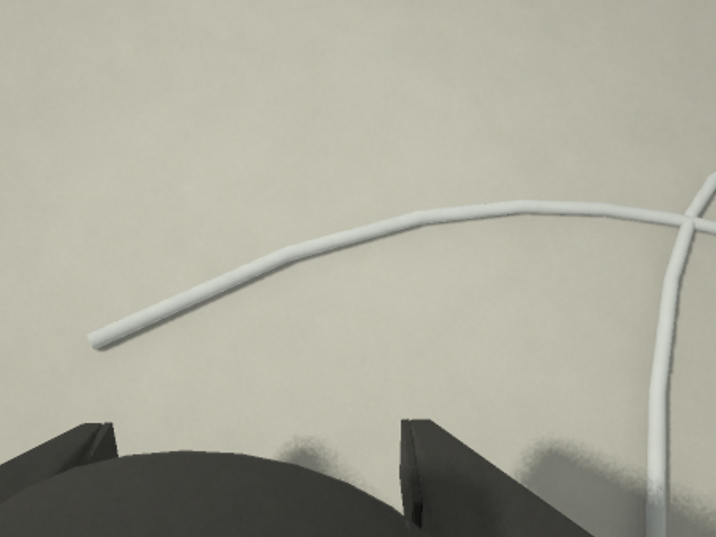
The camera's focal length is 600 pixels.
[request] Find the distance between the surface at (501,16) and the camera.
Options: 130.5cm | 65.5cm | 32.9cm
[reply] 32.9cm
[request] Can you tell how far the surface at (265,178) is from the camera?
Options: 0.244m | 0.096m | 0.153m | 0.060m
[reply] 0.244m
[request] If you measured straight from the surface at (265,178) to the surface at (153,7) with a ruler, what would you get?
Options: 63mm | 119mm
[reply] 119mm
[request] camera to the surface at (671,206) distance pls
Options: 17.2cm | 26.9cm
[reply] 26.9cm
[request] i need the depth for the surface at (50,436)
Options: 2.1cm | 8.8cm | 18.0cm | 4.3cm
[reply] 18.0cm
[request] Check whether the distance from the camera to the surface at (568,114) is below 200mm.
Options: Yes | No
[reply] No
